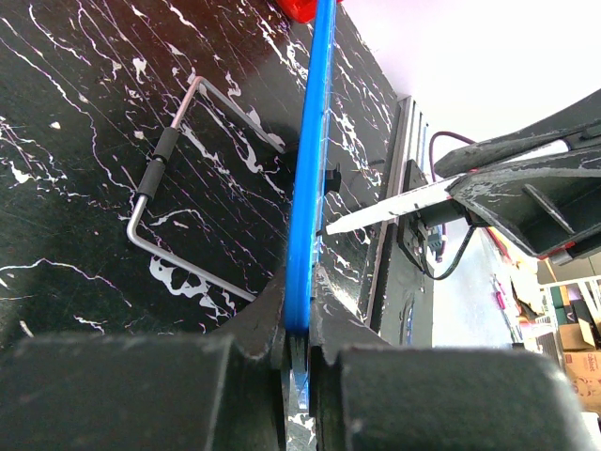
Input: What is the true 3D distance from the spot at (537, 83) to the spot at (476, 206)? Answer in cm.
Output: 67.5 cm
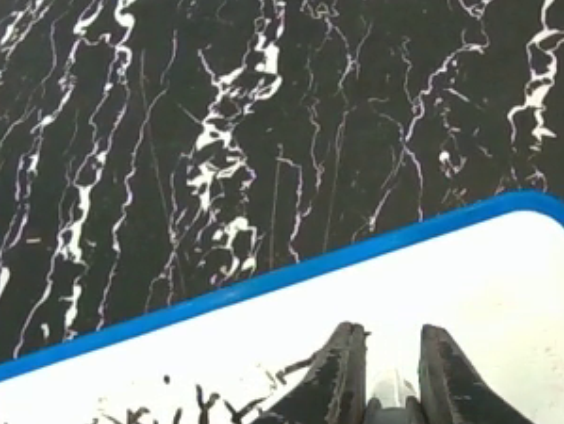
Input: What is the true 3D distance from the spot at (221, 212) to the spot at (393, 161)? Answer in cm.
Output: 11.6 cm
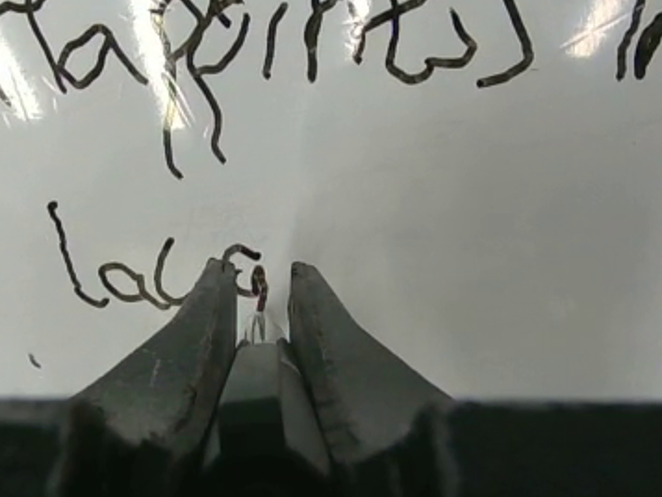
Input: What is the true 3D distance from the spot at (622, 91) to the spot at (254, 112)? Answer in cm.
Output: 9.0 cm
